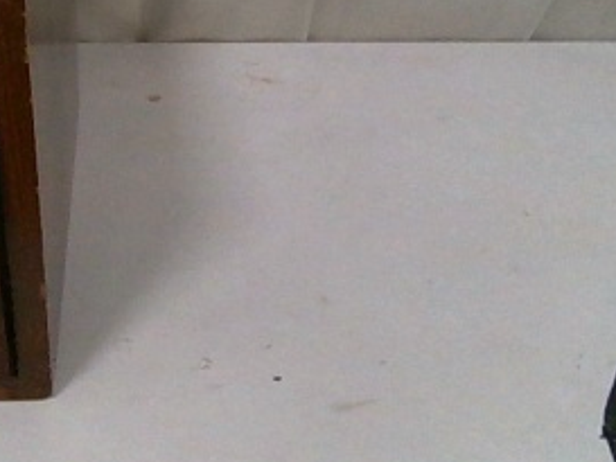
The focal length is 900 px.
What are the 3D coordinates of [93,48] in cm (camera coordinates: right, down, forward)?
(-15.4, -13.2, 63.1)

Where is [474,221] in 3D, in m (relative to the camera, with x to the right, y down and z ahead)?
(0.084, -0.005, 0.489)

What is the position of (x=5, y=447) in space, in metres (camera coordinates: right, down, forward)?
(-0.110, 0.080, 0.320)

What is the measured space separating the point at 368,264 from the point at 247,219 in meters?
0.067

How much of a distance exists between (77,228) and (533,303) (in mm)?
219

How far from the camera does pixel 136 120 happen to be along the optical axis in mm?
545

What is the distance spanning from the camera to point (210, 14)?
2.078 ft

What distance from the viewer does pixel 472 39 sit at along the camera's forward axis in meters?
0.684

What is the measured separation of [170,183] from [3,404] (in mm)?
184

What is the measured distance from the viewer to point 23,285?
11.98 inches

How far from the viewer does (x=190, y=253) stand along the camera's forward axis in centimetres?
43.8

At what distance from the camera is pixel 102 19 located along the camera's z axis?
0.625 m

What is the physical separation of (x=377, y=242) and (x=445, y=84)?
19.9 cm

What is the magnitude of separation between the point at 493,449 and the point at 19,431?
177 millimetres

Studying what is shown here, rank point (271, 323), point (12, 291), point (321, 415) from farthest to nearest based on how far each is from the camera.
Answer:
point (271, 323) > point (321, 415) > point (12, 291)

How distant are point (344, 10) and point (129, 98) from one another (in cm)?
17.5

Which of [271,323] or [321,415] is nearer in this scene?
[321,415]

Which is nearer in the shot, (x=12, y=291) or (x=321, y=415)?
(x=12, y=291)

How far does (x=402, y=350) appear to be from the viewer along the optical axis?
0.396m

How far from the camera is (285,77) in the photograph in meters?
0.611

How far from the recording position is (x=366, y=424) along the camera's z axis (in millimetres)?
357

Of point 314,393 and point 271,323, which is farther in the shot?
point 271,323

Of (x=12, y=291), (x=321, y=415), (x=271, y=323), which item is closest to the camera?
(x=12, y=291)
